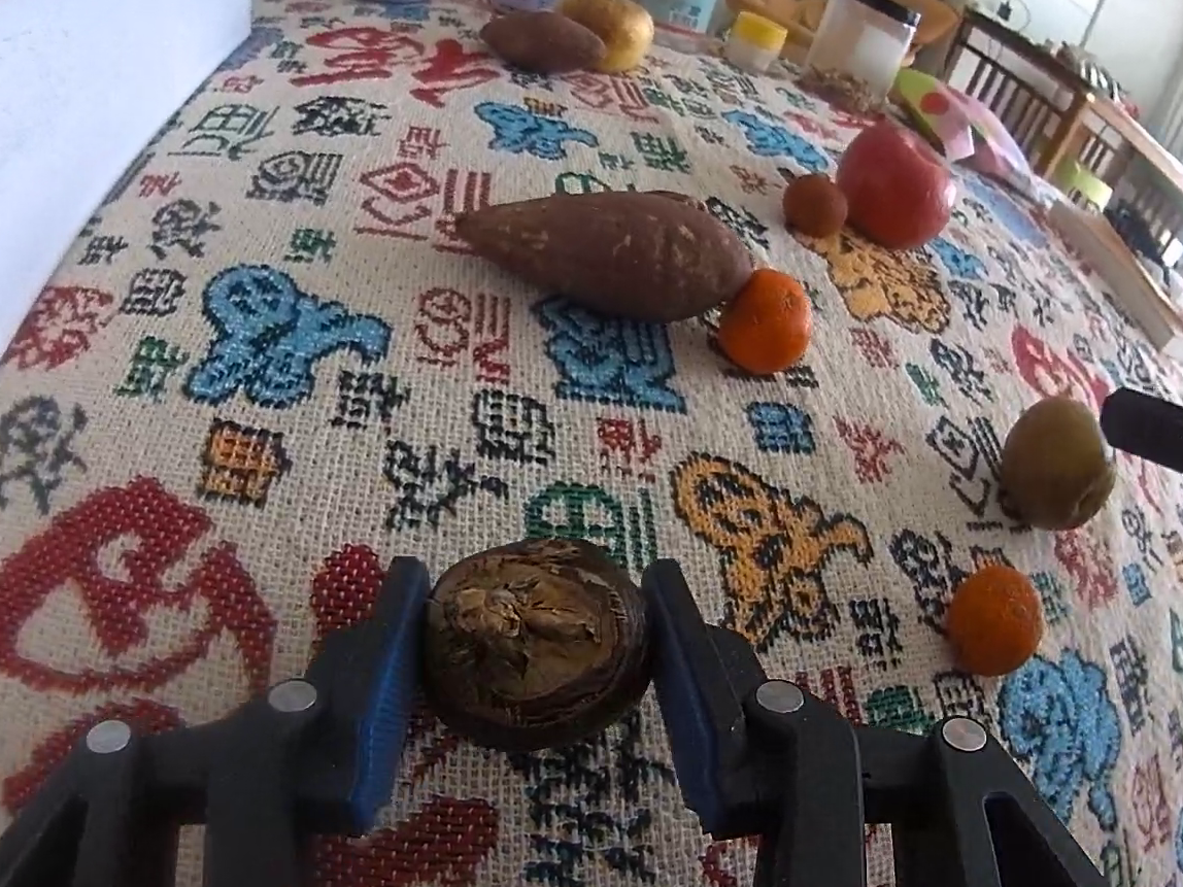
Query: Is the sweet potato at 628,252's width under 2cm? Write 1 for yes and 0 for no.
Result: 0
Query: What's the biggest dimension of the sweet potato at 628,252? Use a full sentence.
Result: Tip to tip, the sweet potato at 628,252 measures about 8.2cm.
Query: Find the distance between the sweet potato at 628,252 and the camera. Use a full sentence.
Result: The distance between the lens and the sweet potato at 628,252 is 17.3cm.
Query: Tell me how far into the scene the patterned cloth sits, measured from the camera. Use a full sentence.
Result: From the viewpoint of this photo, the patterned cloth is 15.7cm away.
Query: Which is farther from the spot the photo was taken from, the tangerine at 765,332 or the dark wrinkled fruit at 536,629? Use a full sentence.
Result: Between the tangerine at 765,332 and the dark wrinkled fruit at 536,629, the one lying at greater depth is the tangerine.
